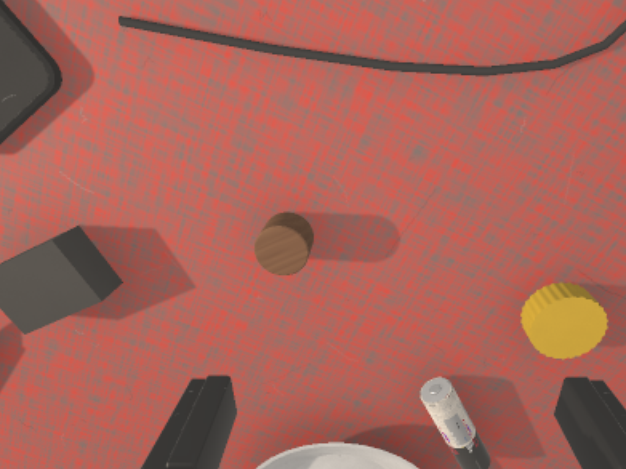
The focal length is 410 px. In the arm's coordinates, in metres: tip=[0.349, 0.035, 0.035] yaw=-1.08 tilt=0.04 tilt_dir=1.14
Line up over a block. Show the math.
Block: pixel (50, 280)
Where the gripper would land: (385, 239)
Error right in the image ≈ -0.177 m
Error up in the image ≈ -0.018 m
Image right, in the arm's axes = (cos(yaw), sin(yaw)) = (cos(-1.08), sin(-1.08)) = (0.471, -0.882)
Image up, in the arm's axes = (-sin(yaw), cos(yaw)) = (0.882, 0.471)
Move = error right × image right + error up × image up = -0.177 × (0.471, -0.882) + (-0.018) × (0.882, 0.471) = (-0.099, 0.148) m
Target = tip + move = (0.349, 0.035) + (-0.099, 0.148) = (0.250, 0.183) m
Distance to move = √((-0.099)² + 0.148²) = 0.178 m
Already lined up (within 0.02 m)? 0.178 ≥ 0.02, so no
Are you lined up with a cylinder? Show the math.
Cylinder: pixel (284, 244)
Where the gripper would land: (385, 239)
Error right in the image ≈ -0.050 m
Error up in the image ≈ 0.005 m
Image right, in the arm's axes = (cos(yaw), sin(yaw)) = (cos(-1.08), sin(-1.08)) = (0.471, -0.882)
Image up, in the arm's axes = (-sin(yaw), cos(yaw)) = (0.882, 0.471)
Move = error right × image right + error up × image up = -0.050 × (0.471, -0.882) + 0.005 × (0.882, 0.471) = (-0.019, 0.046) m
Target = tip + move = (0.349, 0.035) + (-0.019, 0.046) = (0.330, 0.081) m
Distance to move = √((-0.019)² + 0.046²) = 0.050 m
Lined up (within 0.02 m)? 0.050 ≥ 0.02, so no
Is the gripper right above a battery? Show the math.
Battery: pixel (455, 426)
Where the gripper would land: (385, 239)
Error right in the image ≈ 0.046 m
Error up in the image ≈ -0.115 m
Image right, in the arm's axes = (cos(yaw), sin(yaw)) = (cos(-1.08), sin(-1.08)) = (0.471, -0.882)
Image up, in the arm's axes = (-sin(yaw), cos(yaw)) = (0.882, 0.471)
Move = error right × image right + error up × image up = 0.046 × (0.471, -0.882) + (-0.115) × (0.882, 0.471) = (-0.080, -0.095) m
Target = tip + move = (0.349, 0.035) + (-0.080, -0.095) = (0.269, -0.060) m
Distance to move = √((-0.080)² + (-0.095)²) = 0.124 m
Lined up (within 0.02 m)? 0.124 ≥ 0.02, so no
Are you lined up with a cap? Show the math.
Cap: pixel (564, 320)
Where the gripper would land: (385, 239)
Error right in the image ≈ 0.099 m
Error up in the image ≈ -0.040 m
Image right, in the arm's axes = (cos(yaw), sin(yaw)) = (cos(-1.08), sin(-1.08)) = (0.471, -0.882)
Image up, in the arm's axes = (-sin(yaw), cos(yaw)) = (0.882, 0.471)
Move = error right × image right + error up × image up = 0.099 × (0.471, -0.882) + (-0.040) × (0.882, 0.471) = (0.011, -0.106) m
Target = tip + move = (0.349, 0.035) + (0.011, -0.106) = (0.360, -0.071) m
Distance to move = √(0.011² + (-0.106)²) = 0.107 m
Lined up (within 0.02 m)? 0.107 ≥ 0.02, so no
